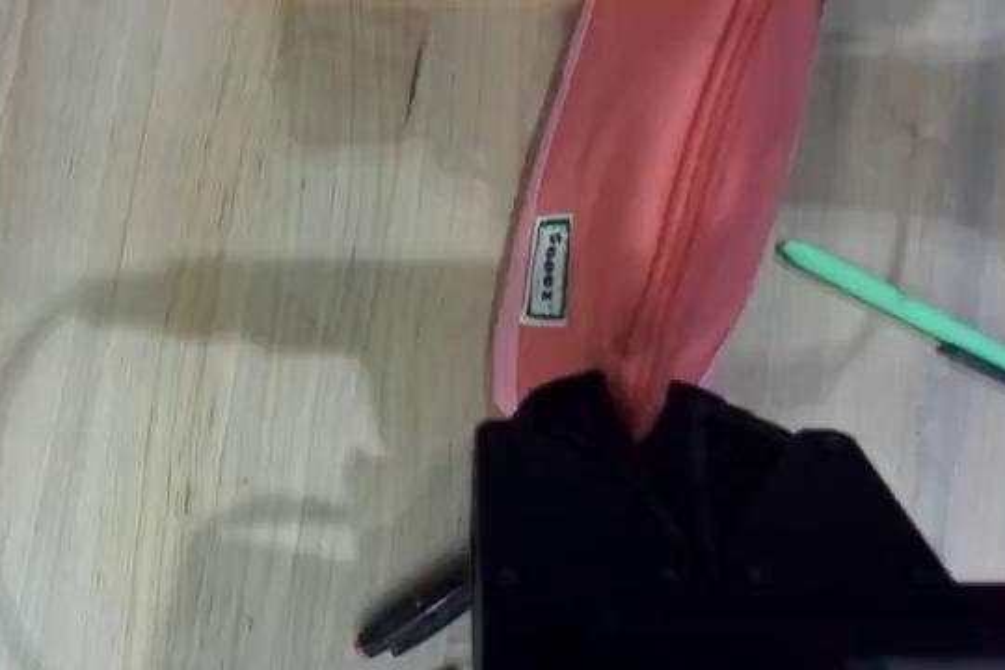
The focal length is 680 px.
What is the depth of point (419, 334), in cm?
25.5
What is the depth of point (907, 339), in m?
0.283
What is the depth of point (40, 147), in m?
0.239
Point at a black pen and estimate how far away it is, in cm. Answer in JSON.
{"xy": [415, 616], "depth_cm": 24.3}
